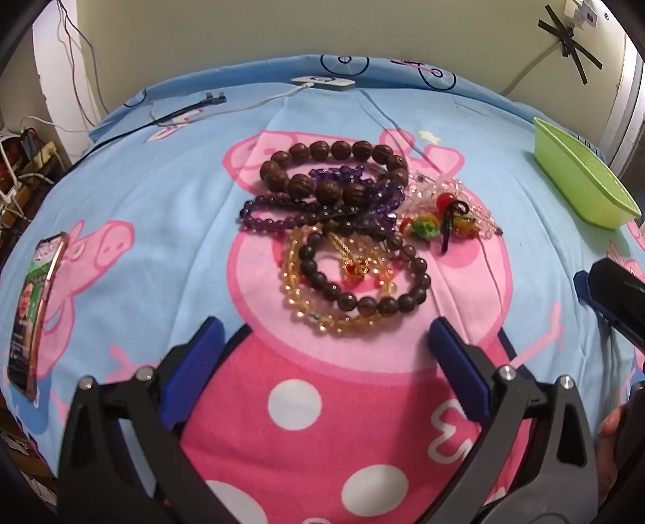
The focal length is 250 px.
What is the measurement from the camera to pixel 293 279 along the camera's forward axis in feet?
0.413

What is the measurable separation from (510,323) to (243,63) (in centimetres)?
50.7

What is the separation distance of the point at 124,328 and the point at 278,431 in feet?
0.343

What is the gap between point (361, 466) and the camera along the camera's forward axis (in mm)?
75

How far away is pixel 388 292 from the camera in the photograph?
4.75 inches

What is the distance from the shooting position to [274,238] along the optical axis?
144 millimetres

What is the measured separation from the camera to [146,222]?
6.01 inches

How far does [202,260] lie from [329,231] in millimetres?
76

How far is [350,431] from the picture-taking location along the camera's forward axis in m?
0.085

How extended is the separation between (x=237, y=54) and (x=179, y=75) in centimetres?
13.4

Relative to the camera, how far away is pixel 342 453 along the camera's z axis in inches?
3.12

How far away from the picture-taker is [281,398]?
3.69 inches

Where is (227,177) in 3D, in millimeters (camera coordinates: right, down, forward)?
(-78, -62, 180)

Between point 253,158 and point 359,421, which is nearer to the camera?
point 359,421

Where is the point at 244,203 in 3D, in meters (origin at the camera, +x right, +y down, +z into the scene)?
(-0.054, -0.034, 0.156)

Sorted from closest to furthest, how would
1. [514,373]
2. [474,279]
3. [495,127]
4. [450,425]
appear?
1. [514,373]
2. [450,425]
3. [474,279]
4. [495,127]

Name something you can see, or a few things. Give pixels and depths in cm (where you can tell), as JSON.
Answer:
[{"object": "black cord", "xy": [449, 226]}, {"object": "thin gold chain", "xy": [348, 254]}, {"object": "blue bedsheet", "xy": [161, 202], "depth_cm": 16.5}]

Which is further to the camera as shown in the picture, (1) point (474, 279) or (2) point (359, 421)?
(1) point (474, 279)
